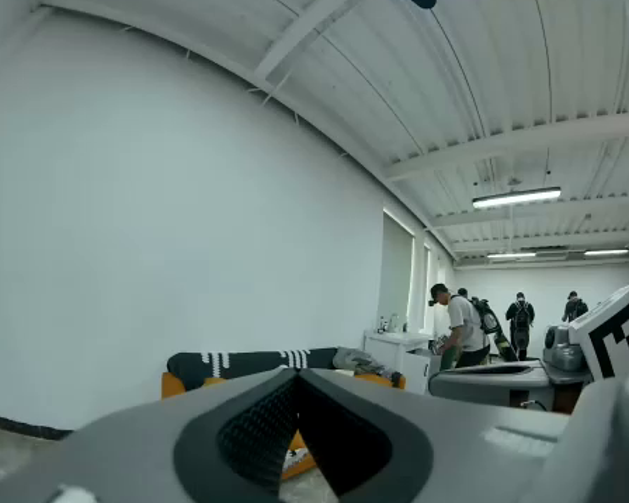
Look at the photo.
Input: Looking at this photo, what's the depth of pixel (150, 224)? [meters] No need to be exact. Format: JSON
Output: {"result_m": 1.0}
Input: Pick the farther one: pixel (350, 198) or pixel (383, 188). Format: JSON
Output: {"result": "pixel (383, 188)"}
Input: Estimate the distance from the camera to pixel (329, 210). [meters] No need to be exact. Format: JSON
Output: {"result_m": 2.0}
Input: Estimate how far from the lens pixel (383, 131) is. [meters] No need to be exact. Format: JSON
Output: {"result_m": 2.1}
Input: is pixel (323, 323) nearer to camera compared to pixel (455, 245)
Format: JSON
Output: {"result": true}
